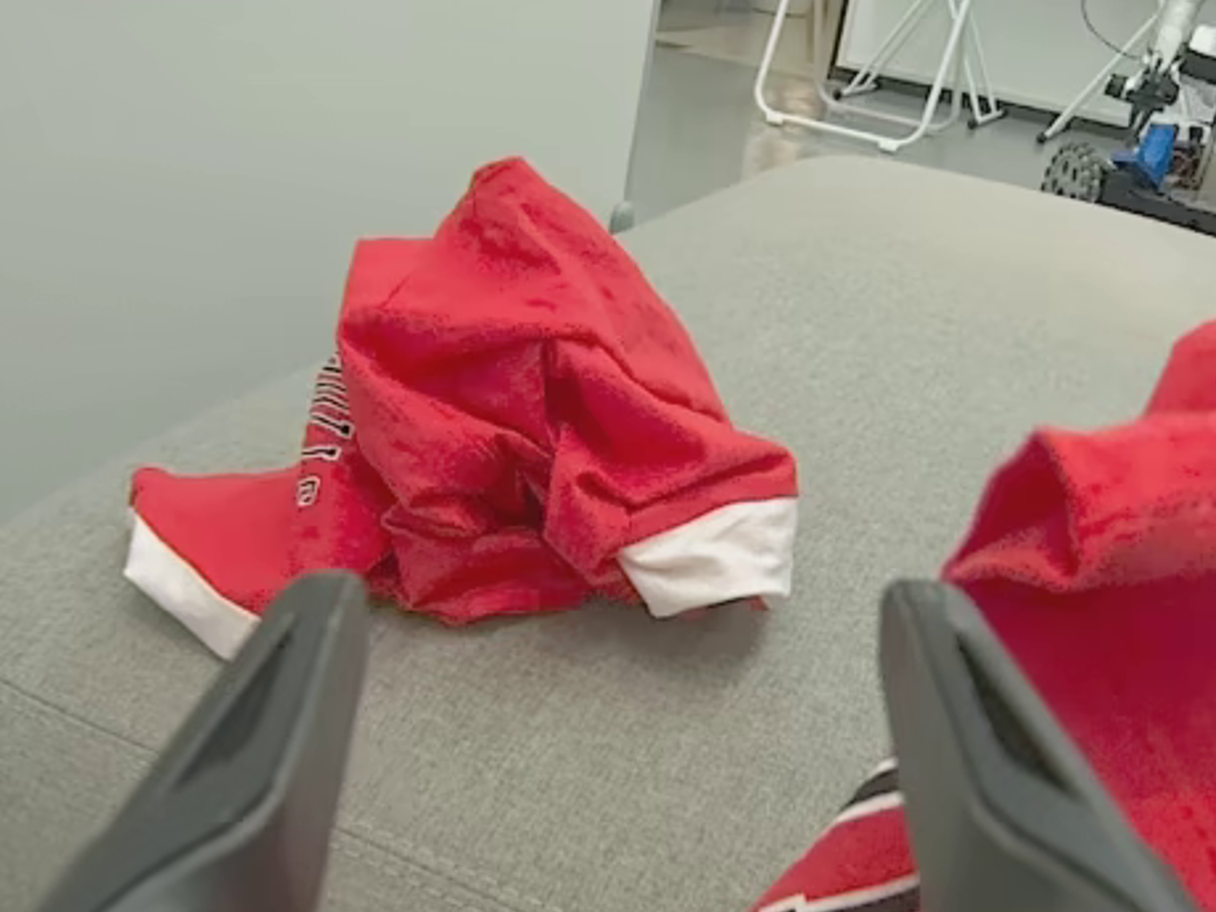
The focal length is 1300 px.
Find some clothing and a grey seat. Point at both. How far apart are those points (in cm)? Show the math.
Clothing: at (530, 474), depth ~ 38.1 cm
Grey seat: at (611, 757), depth ~ 36.2 cm
Gap in the image plane ~ 8.4 cm
Depth gap = 38.1 - 36.2 = 1.9 cm
Straight-line distance = sqrt(gap in the image plane**2 + depth gap**2) = sqrt(8.4**2 + 1.9**2) = 8.6 cm
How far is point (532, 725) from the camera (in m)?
0.37
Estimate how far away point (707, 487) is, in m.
0.38
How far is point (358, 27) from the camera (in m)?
0.93
